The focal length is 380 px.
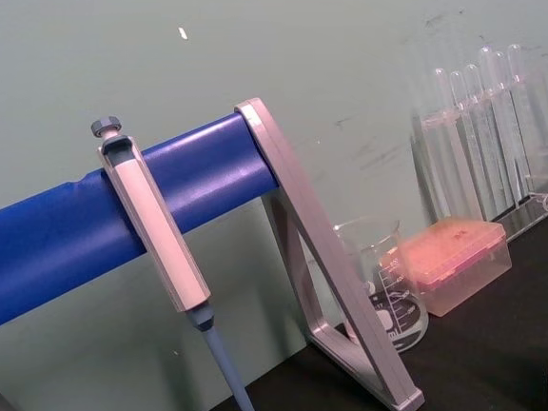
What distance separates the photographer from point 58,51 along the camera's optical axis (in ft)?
1.36

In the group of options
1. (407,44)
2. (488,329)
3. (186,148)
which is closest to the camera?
(186,148)

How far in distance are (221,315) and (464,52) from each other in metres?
0.56

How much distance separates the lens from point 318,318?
49.8cm

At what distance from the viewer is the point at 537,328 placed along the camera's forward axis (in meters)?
0.40

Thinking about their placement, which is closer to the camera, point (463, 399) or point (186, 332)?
point (463, 399)

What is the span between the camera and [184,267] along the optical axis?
246 millimetres

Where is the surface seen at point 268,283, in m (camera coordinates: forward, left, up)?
(0.510, 0.007, -0.105)

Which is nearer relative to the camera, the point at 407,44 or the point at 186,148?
the point at 186,148

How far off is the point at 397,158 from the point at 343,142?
9.6 cm

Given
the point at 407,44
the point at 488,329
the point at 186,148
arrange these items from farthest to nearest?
the point at 407,44
the point at 488,329
the point at 186,148

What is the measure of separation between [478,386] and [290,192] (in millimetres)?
274

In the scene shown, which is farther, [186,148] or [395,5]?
[395,5]

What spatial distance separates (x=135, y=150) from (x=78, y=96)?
0.765 ft

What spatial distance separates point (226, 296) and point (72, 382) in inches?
7.85

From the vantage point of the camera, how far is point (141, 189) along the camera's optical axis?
0.24 m

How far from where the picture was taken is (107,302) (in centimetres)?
44.0

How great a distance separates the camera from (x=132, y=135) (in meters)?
0.44

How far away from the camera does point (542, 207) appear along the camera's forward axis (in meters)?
0.60

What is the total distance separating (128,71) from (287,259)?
286 mm

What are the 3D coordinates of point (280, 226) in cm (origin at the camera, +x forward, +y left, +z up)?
(41.6, -0.7, -2.4)

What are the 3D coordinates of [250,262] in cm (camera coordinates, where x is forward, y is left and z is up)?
(49.8, 3.1, -7.5)

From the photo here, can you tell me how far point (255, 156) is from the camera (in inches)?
11.79
